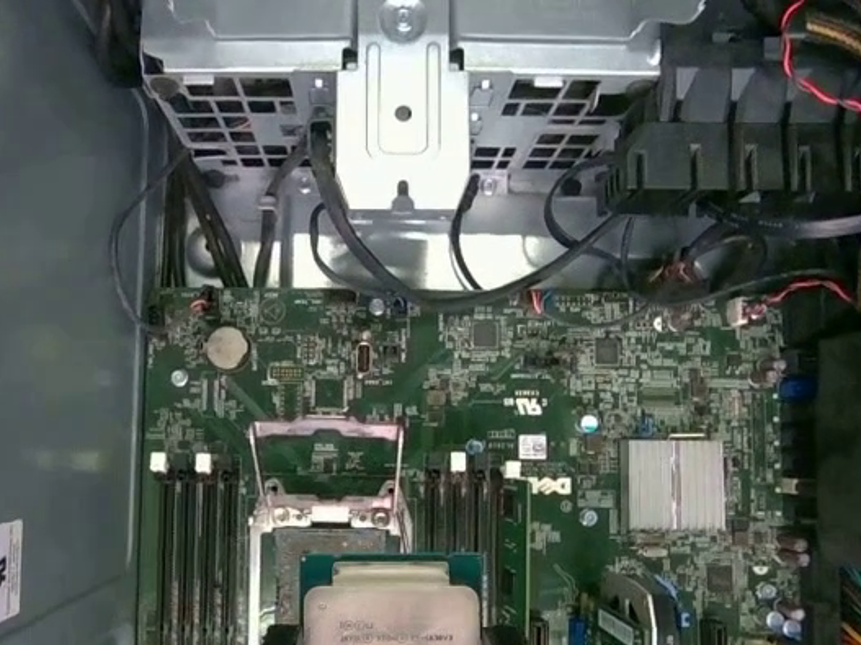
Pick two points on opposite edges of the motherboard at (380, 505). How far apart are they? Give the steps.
Actual span ≈ 30.5 cm
Edge pixels: (143, 491), (789, 530)
Apparent span = √((789 - 143)² + (530 - 491)²) = 647 px
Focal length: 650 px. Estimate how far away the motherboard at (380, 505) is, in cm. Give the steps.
Distance from the camera = focal length × actual span / apparent span = 650 × 30.5 / 647 = 30.6 cm
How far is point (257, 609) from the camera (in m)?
0.300
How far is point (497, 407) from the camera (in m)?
0.308
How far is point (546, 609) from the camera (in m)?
0.301
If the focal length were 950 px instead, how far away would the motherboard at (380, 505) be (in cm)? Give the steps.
Distance from the camera = focal length × actual span / apparent span = 950 × 30.5 / 647 = 44.8 cm
